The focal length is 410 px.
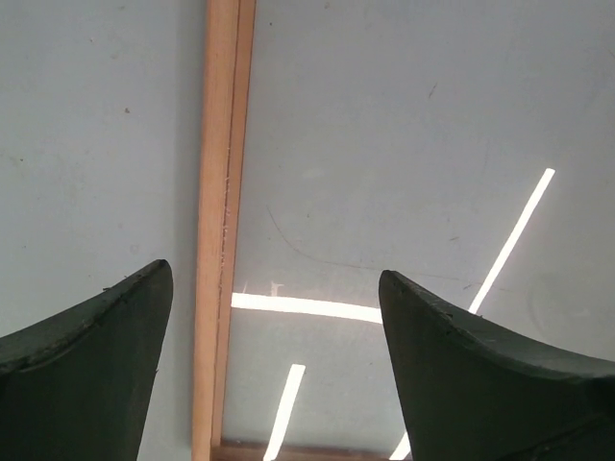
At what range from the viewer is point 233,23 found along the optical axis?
0.627ft

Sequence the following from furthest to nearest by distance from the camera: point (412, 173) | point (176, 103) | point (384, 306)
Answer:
1. point (412, 173)
2. point (176, 103)
3. point (384, 306)

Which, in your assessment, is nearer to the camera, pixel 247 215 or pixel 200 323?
pixel 247 215

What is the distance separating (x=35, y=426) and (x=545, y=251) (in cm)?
27.9

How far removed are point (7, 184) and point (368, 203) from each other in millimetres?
213

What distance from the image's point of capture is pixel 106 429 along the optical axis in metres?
0.091

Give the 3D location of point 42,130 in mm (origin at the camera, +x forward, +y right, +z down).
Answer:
(218, -147, -56)

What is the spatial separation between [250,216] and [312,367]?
0.125 meters

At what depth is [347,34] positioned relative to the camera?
0.680 ft

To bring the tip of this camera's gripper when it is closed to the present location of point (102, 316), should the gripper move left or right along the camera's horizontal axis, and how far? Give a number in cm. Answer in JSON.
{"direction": "left", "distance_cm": 3.7}

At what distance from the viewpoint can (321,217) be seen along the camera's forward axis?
0.815 feet

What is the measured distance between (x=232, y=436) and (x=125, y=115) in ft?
0.838

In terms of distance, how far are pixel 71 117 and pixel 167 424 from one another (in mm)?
240

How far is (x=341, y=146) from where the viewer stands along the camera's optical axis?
0.757 ft

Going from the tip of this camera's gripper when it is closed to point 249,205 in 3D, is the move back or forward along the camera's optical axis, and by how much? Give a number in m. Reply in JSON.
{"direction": "forward", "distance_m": 0.094}

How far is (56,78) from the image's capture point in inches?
8.15

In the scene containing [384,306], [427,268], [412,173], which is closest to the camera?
[384,306]

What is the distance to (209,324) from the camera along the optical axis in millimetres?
271

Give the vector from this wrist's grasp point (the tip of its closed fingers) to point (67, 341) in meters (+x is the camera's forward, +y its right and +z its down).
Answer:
(-0.068, -0.037, 0.005)

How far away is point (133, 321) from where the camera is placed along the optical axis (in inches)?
4.28

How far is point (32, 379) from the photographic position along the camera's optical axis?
63 millimetres

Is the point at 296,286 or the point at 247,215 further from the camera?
the point at 296,286

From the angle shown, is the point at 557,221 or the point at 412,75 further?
the point at 557,221

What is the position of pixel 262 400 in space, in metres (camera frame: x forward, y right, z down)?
(0.311, -0.034, 0.130)

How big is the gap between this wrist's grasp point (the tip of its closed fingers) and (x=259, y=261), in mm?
112

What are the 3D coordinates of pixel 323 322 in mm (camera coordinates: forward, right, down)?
(281, 10, 62)

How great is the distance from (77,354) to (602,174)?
0.908 ft
